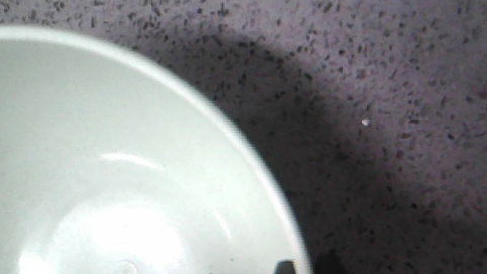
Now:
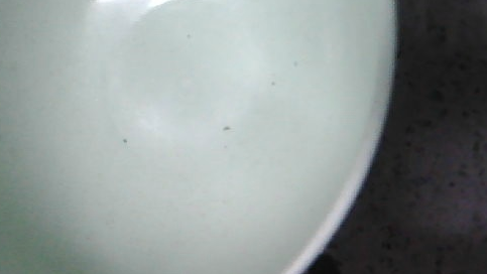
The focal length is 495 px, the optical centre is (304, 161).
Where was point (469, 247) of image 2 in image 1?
out of view
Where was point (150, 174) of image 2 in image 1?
out of view
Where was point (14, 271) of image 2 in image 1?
out of view
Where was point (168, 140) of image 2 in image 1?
out of view
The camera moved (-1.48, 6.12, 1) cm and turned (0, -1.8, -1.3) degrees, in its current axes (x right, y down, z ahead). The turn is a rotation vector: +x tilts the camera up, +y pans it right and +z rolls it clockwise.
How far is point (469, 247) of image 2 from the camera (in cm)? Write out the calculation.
In image 1: out of view, so can't triangulate
Depth by eye ~ 14.0 cm
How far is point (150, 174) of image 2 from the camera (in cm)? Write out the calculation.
In image 1: out of view, so can't triangulate
Depth by eye ~ 15.1 cm
